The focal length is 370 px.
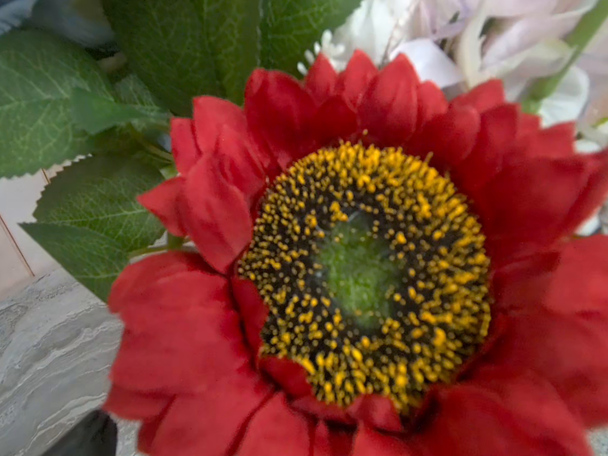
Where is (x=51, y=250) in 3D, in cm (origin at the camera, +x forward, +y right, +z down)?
(11.6, -8.1, 0.6)

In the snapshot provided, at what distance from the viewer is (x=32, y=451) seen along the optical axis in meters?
0.308

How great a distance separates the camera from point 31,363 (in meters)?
0.371

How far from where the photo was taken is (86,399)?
34.3cm

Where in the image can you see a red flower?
(363,275)

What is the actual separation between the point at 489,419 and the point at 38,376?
437mm

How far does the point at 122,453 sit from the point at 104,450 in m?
0.274

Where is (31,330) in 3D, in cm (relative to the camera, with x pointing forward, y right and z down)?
(40.0, -30.2, 10.6)

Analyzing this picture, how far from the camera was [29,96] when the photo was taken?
95 mm

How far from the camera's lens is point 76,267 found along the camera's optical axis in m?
0.118

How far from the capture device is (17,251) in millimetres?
468

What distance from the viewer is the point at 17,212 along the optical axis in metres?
0.455

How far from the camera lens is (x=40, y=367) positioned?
1.203 ft
